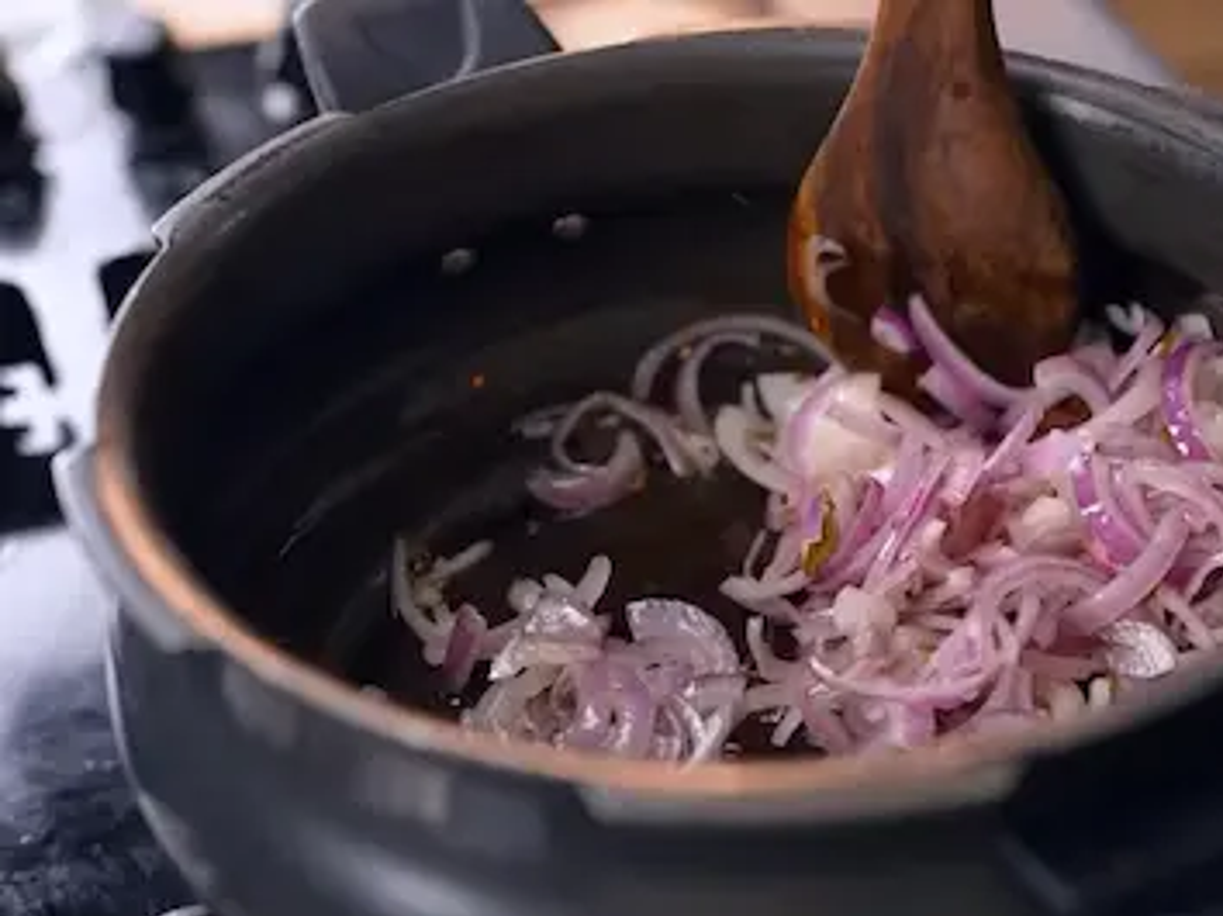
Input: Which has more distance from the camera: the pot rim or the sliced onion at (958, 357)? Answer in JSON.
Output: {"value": "sliced onion"}
